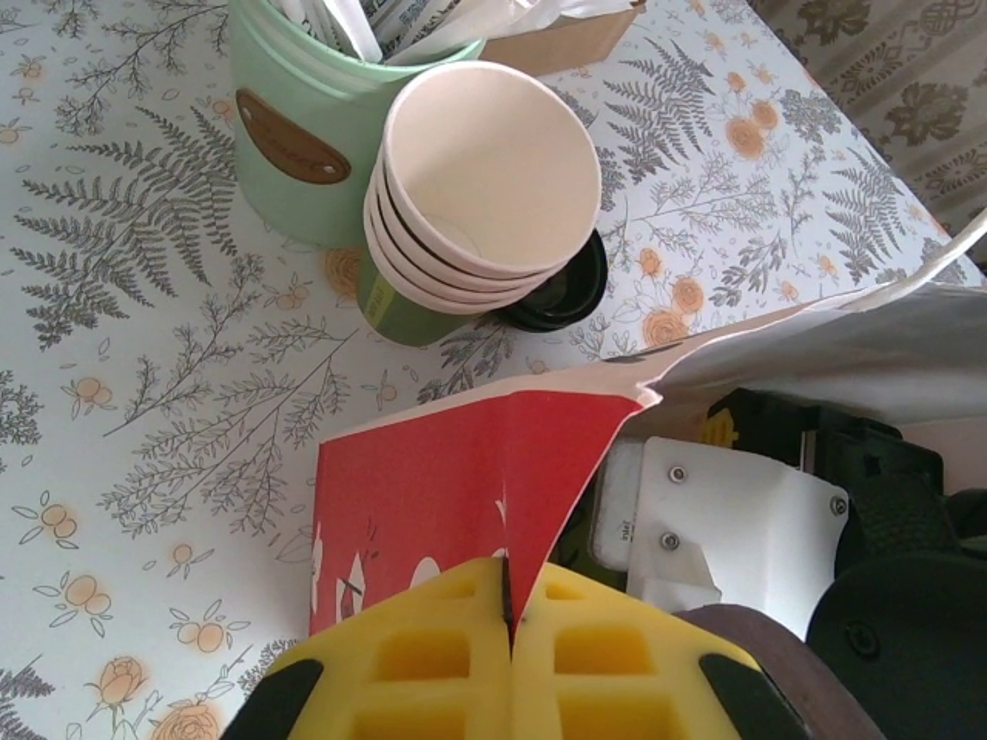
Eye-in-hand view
The mint-green jar lies roughly 21.7 cm from the fingertips.
To be in line with the black lid, the fingertips should slide 4.4 cm right.
The along-axis distance from the fingertips to the black lid works out to 30.1 cm.
